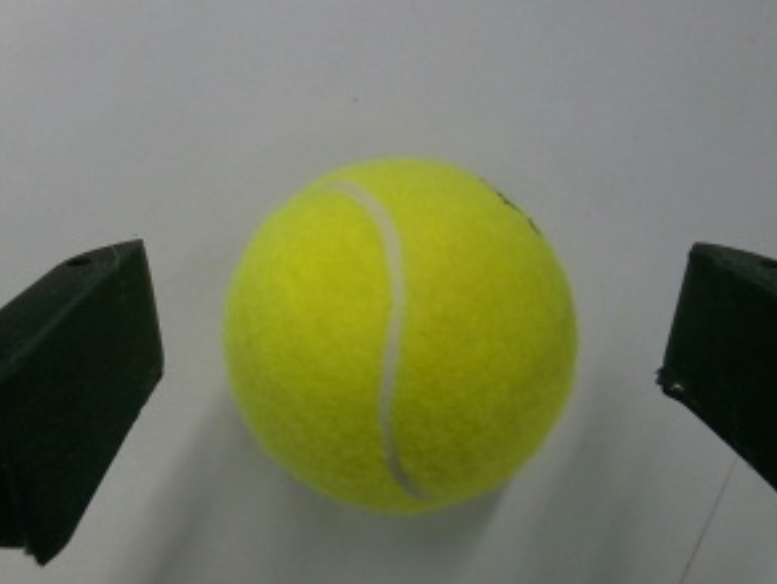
<question>For my lab report, what is the width of the yellow-green tennis ball?</question>
<answer>57 millimeters</answer>
